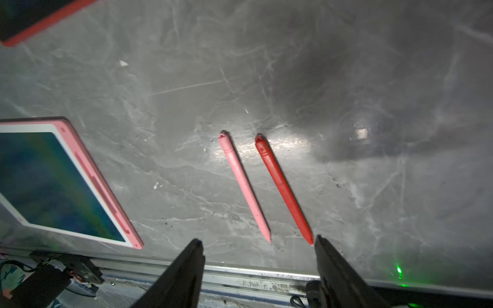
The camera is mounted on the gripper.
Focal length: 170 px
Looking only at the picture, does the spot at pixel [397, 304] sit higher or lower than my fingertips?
In the picture, the spot at pixel [397, 304] appears lower than the fingertips.
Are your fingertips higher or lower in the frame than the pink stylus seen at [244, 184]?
In the frame, the fingertips appear lower than the pink stylus seen at [244, 184].
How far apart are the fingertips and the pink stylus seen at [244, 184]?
6.5 centimeters from the fingertips.
